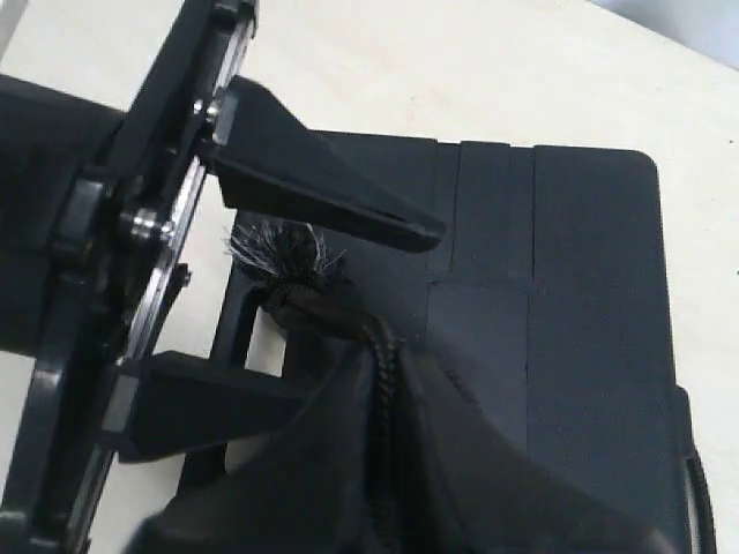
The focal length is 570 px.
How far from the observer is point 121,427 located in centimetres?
14.1

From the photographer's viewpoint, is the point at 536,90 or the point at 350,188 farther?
the point at 536,90

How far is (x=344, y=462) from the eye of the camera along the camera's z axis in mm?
72

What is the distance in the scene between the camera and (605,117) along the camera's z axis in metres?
0.381

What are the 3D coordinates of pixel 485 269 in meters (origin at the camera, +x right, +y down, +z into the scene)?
(0.056, 0.007, 0.271)

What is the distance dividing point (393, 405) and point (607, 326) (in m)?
0.180

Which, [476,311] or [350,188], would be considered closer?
[350,188]

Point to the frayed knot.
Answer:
[277,248]

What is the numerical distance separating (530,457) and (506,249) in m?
0.094

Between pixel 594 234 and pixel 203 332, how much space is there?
0.713 feet

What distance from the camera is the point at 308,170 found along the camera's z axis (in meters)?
0.166

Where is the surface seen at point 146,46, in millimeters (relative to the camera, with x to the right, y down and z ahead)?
(-169, -159, 438)

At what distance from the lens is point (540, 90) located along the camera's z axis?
39.4 centimetres

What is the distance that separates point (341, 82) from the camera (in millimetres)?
410

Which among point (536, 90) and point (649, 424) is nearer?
point (649, 424)

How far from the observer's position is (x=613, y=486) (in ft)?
0.759

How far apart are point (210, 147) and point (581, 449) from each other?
0.188 metres

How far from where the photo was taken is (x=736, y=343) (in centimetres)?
31.0
